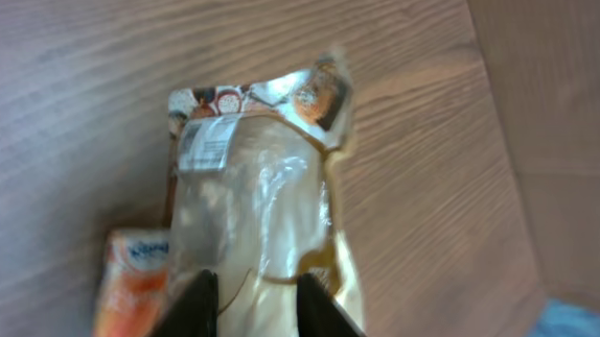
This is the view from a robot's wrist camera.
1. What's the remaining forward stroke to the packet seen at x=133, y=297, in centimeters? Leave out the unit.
9.0
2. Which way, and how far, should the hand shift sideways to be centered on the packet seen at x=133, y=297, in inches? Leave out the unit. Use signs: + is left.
+3.4
